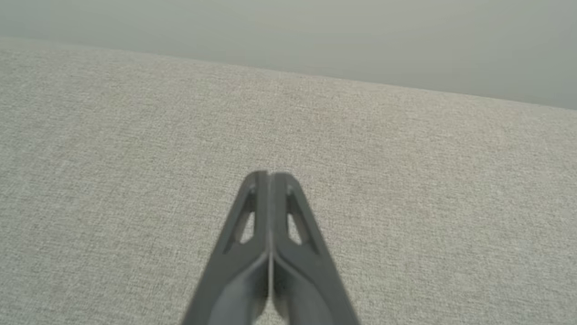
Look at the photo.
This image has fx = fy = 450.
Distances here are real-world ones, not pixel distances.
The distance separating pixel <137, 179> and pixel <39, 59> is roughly 215 millimetres.
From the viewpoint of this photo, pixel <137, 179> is 293 millimetres away.
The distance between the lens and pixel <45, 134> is 318 millimetres.
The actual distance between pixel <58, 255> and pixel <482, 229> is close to 259 millimetres.
